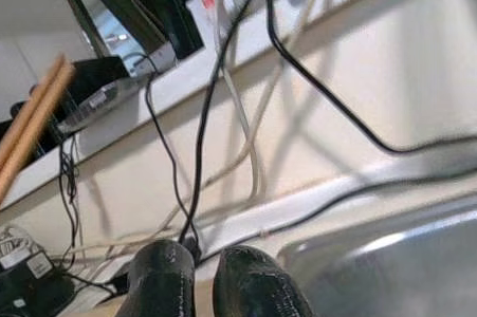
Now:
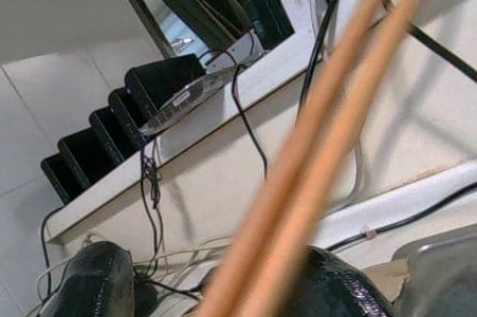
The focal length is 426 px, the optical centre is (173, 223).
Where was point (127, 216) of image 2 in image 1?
[45, 209]
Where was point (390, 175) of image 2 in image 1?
[282, 183]
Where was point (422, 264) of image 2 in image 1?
[298, 261]
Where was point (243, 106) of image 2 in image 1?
[156, 112]
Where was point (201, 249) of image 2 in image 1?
[117, 244]
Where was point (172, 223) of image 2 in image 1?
[90, 218]
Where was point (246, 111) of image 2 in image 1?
[159, 117]
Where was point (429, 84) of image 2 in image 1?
[313, 105]
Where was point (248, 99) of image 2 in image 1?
[160, 106]
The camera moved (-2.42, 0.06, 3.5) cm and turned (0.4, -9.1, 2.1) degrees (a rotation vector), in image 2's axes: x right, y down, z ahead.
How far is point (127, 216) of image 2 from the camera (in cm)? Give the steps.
In image 1: (45, 209)
Lens distortion: small
Without the rotation = (45, 209) rotated by (-0.4, 9.1, -2.1) degrees = (116, 216)
Parallax in x = 116 - 127 = -11 px
Pixels from centre = 116 - 173 = -57 px
Depth = (focal length × move right - pixels from centre × move ahead) / parallax = (426 × (-2.42) - (-57) × 3.5) / (-11) = (-1030.92 - (-199.5)) / (-11) = -831.42 / (-11) = 75.6 cm
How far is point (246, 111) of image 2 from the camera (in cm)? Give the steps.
In image 1: (159, 117)
Lens distortion: small
Without the rotation = (159, 117) rotated by (-0.4, 9.1, -2.1) degrees = (223, 119)
Parallax in x = 223 - 246 = -23 px
Pixels from centre = 223 - 173 = 50 px
Depth = (focal length × move right - pixels from centre × move ahead) / parallax = (426 × (-2.42) - 50 × 3.5) / (-23) = (-1030.92 - 175) / (-23) = -1205.92 / (-23) = 52.4 cm
